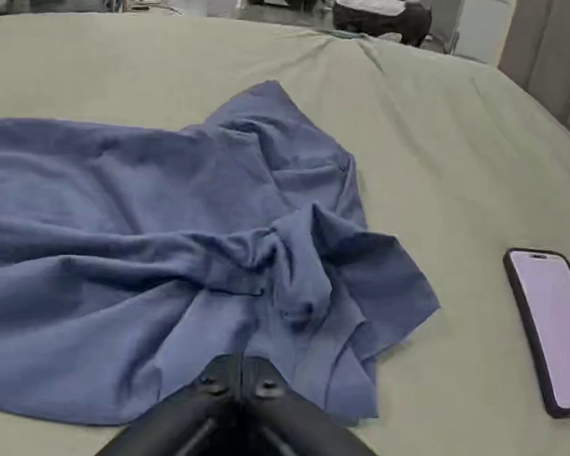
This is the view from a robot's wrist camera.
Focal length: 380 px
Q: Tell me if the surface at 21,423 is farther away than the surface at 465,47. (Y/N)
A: N
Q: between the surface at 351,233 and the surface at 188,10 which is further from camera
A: the surface at 188,10
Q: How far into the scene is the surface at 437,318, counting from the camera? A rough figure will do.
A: 27 cm
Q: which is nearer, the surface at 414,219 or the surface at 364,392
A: the surface at 364,392
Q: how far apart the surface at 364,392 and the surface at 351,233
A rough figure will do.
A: 11 cm
